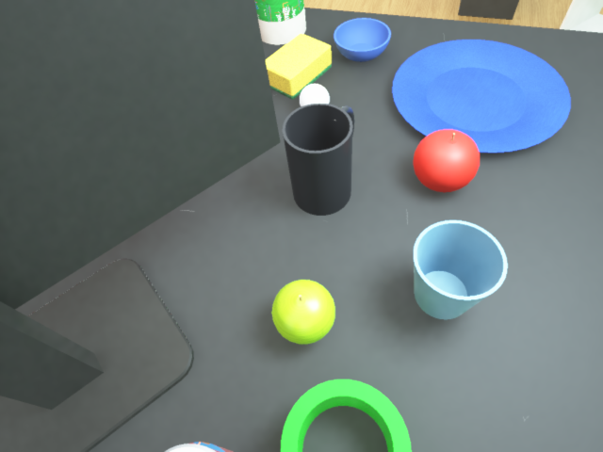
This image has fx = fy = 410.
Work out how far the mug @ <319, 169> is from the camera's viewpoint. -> 432 mm.
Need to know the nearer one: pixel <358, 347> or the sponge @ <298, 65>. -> Pixel <358, 347> is nearer the lens.
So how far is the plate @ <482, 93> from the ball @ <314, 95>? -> I get 244 mm.
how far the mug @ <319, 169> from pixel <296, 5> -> Around 375 mm.
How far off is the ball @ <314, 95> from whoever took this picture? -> About 567 mm.
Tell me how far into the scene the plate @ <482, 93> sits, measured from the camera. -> Estimated at 590 mm.
